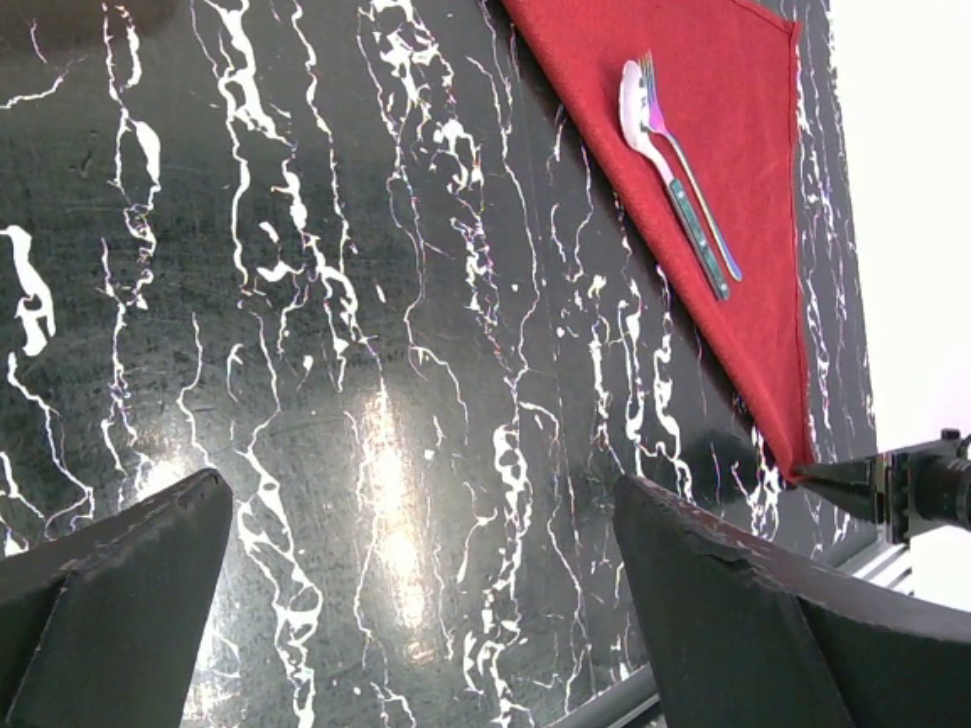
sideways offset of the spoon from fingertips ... Right: 6 inches
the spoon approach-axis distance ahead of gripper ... 15 inches
